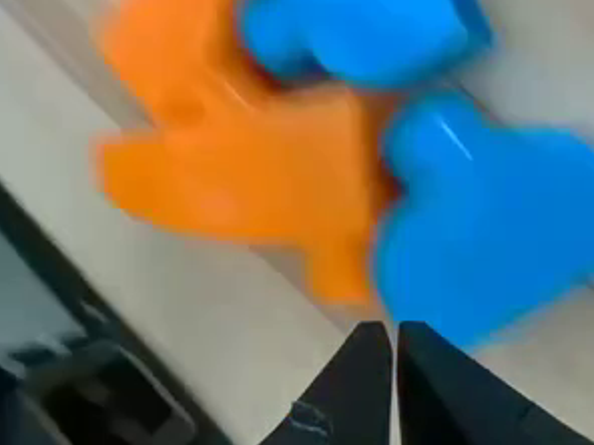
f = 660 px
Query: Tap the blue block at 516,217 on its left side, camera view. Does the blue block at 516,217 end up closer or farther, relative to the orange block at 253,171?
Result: farther
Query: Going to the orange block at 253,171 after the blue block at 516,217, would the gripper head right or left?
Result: left
